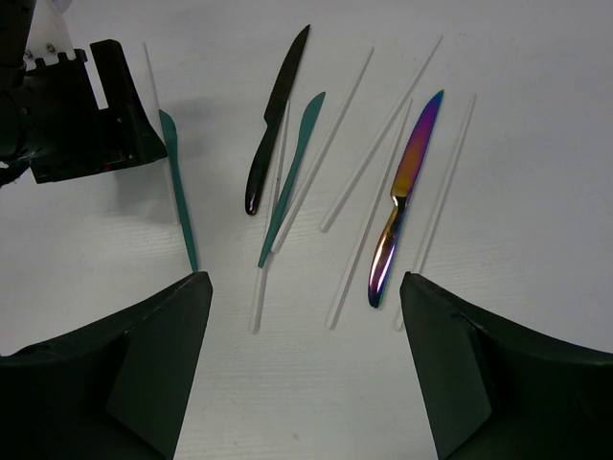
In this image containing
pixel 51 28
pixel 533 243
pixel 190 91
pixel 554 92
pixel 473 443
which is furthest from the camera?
pixel 190 91

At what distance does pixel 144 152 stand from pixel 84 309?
0.178 meters

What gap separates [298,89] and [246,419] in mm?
317

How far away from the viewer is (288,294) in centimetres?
34.2

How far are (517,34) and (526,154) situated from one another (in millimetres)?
124

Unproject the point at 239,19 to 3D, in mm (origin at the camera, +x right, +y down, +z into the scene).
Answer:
(-71, -235, 421)

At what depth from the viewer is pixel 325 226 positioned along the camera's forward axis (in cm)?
34.8

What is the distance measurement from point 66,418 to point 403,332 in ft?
0.949

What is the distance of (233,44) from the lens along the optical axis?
0.415 metres

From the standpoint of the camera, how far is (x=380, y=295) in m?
0.324

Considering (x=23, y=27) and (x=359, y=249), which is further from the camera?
(x=359, y=249)

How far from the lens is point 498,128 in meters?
0.342

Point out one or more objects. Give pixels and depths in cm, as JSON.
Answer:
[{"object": "black knife", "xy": [275, 119], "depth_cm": 38.1}, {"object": "iridescent purple knife", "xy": [407, 183], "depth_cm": 34.2}]

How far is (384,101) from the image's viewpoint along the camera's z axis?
1.208ft

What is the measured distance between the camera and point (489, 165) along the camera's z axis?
336 millimetres

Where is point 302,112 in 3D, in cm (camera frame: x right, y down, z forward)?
(-0.1, -11.7, 38.1)

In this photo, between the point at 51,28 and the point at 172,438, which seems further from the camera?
the point at 51,28

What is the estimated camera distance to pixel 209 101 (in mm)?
404
